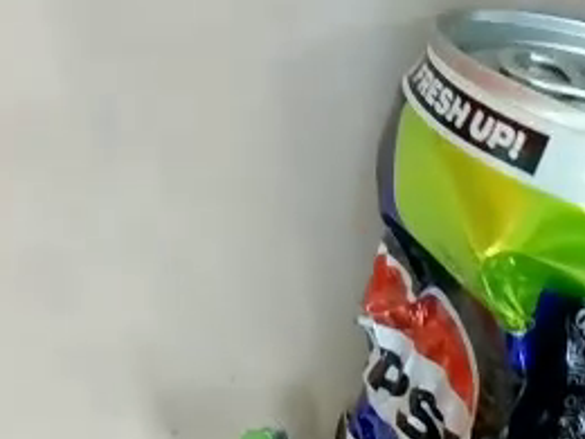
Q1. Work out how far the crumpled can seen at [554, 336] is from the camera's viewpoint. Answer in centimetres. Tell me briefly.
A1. The crumpled can seen at [554, 336] sits about 9.9 centimeters away.

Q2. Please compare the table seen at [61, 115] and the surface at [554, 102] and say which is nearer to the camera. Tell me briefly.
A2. Looks like the surface at [554, 102].

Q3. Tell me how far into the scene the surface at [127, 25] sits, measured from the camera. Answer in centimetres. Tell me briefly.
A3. Roughly 15.1 centimeters from the viewpoint.

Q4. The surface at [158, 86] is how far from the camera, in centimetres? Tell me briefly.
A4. Roughly 15.4 centimeters.

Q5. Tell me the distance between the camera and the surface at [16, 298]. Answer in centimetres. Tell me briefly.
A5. Around 18.3 centimeters.

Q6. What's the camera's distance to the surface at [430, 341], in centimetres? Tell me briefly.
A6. Approximately 12.5 centimeters.

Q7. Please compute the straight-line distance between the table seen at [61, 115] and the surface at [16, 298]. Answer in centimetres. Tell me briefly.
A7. My estimate is 4.8 centimeters.

